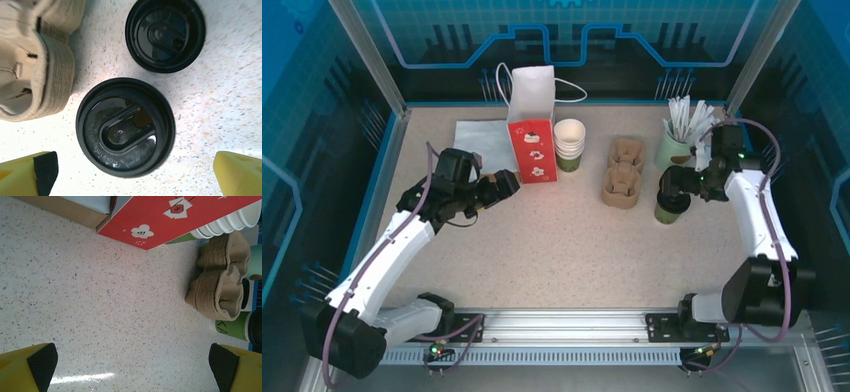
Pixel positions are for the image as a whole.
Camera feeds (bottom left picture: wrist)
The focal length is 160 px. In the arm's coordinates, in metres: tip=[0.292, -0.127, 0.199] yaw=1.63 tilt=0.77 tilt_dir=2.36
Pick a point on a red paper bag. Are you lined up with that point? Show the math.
Red paper bag: at (180, 216)
Where the gripper would land if it went straight down: (63, 317)
Error right in the picture ≈ 0.113 m
Error up in the picture ≈ 0.136 m
Picture right, in the arm's axes = (cos(yaw), sin(yaw)) = (cos(1.63), sin(1.63)) = (-0.059, 0.998)
Picture up, in the arm's axes = (-sin(yaw), cos(yaw)) = (-0.998, -0.059)
Move = error right · picture right + error up · picture up = 0.113 · (-0.059, 0.998) + 0.136 · (-0.998, -0.059) = (-0.142, 0.105) m
Goal = tip + move = (0.292, -0.127) + (-0.142, 0.105) = (0.150, -0.022) m
Length of the move = √((-0.142)² + 0.105²) = 0.177 m
Lined up (within 0.02 m)? 0.177 ≥ 0.02, so no
